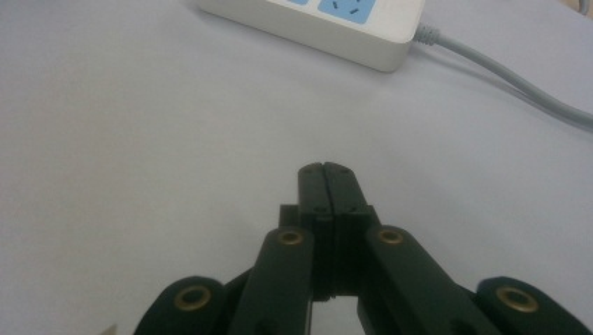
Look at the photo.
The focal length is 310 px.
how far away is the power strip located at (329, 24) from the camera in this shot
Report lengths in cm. About 20.6 centimeters
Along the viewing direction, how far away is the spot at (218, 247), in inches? About 6.4 inches
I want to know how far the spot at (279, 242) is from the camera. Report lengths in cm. About 7.2 centimeters
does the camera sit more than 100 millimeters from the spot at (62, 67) Yes
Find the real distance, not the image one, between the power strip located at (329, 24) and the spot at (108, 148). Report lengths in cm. About 16.3 centimeters
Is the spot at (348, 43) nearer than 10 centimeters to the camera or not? No
